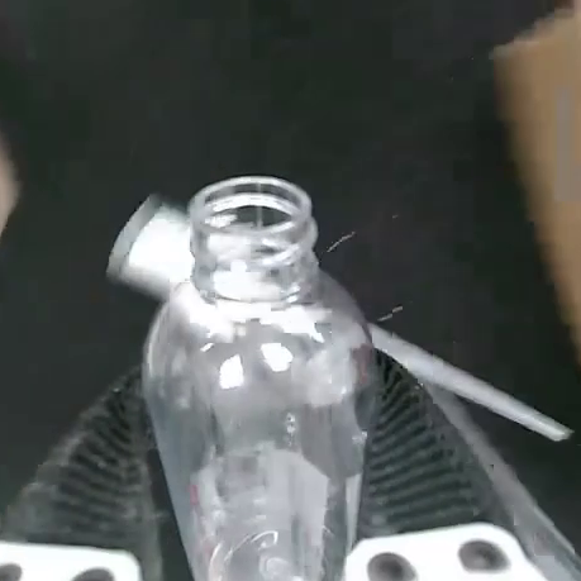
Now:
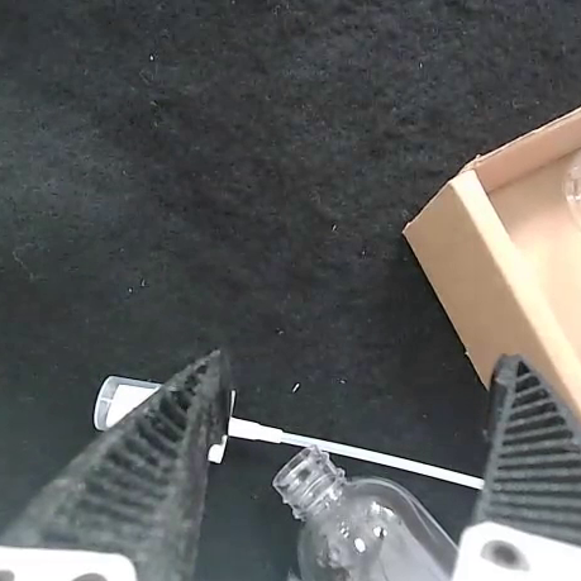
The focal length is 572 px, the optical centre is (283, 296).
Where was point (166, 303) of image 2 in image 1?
[199, 124]
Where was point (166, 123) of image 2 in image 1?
out of view
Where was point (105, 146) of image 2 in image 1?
out of view
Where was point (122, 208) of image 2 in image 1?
out of view
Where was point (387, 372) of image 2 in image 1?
[448, 224]
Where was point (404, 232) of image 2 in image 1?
[498, 50]
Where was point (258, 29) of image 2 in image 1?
out of view
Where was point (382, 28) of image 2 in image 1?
out of view
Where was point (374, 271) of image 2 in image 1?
[451, 100]
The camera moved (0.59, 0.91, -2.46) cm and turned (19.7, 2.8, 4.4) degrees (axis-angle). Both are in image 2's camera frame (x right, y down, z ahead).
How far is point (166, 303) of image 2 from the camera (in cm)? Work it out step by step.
Same point in image 1: (199, 124)
Lens distortion: small
Corrected for the turn = (199, 124) rotated by (-19.7, -2.8, -4.4) degrees = (169, 333)
Shift in y = 333 - 303 = 30 px
Pixels from centre = 333 - 296 = 37 px
Depth = (focal length * move down - pixels from centre * move ahead) / shift = (572 * 0.91 - 37 * (-2.46)) / 30 = (520.52 - (-91.02)) / 30 = 611.54 / 30 = 20.4 cm
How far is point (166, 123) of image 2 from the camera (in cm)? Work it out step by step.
Same point in image 1: out of view, so can't triangulate
Depth by eye ≈ 20.9 cm
